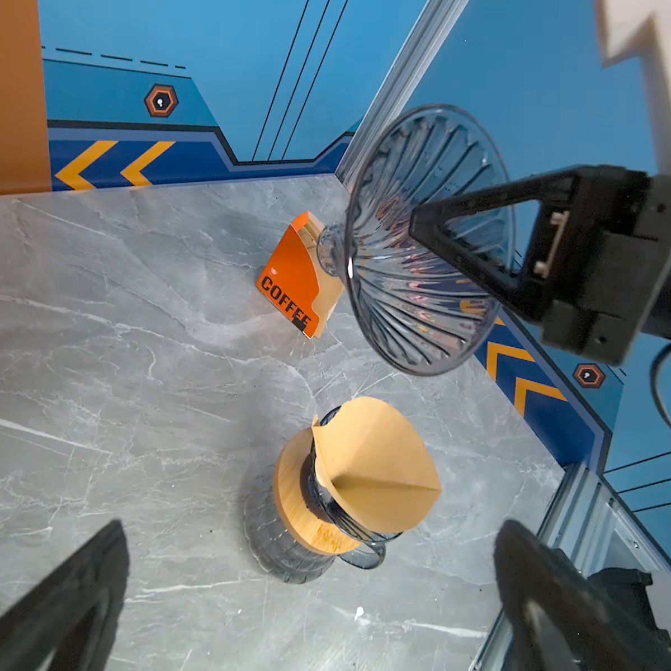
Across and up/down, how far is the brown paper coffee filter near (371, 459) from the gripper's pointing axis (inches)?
The gripper should go 2.0 in to the right and 5.8 in down.
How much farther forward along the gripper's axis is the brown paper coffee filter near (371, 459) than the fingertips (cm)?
Roughly 17.5 cm ahead of the tips.
